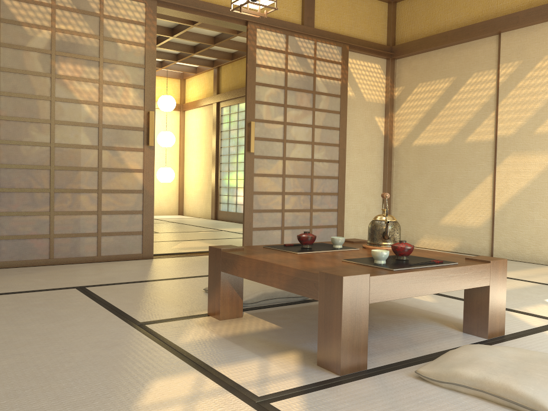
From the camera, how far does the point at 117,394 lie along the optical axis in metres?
1.63

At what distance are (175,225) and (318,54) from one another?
4.03 metres

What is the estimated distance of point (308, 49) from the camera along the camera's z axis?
553 centimetres

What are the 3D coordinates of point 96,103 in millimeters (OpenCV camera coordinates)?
(-1463, -841, 4302)

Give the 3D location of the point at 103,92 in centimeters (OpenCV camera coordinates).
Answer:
(-141, -94, 434)

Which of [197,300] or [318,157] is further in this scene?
[318,157]

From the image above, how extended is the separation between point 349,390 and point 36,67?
3546 millimetres

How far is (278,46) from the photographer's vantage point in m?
5.31

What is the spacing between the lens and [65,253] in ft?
13.9

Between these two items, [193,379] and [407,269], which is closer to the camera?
[193,379]

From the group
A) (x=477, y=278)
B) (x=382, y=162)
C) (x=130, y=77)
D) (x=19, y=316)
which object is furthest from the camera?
(x=382, y=162)

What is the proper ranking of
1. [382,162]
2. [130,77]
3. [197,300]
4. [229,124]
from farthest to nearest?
1. [229,124]
2. [382,162]
3. [130,77]
4. [197,300]

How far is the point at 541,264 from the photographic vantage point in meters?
4.77

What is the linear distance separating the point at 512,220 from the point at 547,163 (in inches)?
25.1

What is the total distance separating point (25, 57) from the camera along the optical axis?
399 cm

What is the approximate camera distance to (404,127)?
624cm

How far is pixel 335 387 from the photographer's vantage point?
5.67 feet

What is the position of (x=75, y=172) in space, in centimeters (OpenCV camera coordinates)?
(-161, -27, 424)

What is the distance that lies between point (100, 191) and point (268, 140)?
68.9 inches

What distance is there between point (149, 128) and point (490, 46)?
11.4ft

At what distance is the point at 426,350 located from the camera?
2.15 meters

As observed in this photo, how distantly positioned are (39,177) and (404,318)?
117 inches

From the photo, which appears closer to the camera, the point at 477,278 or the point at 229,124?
the point at 477,278
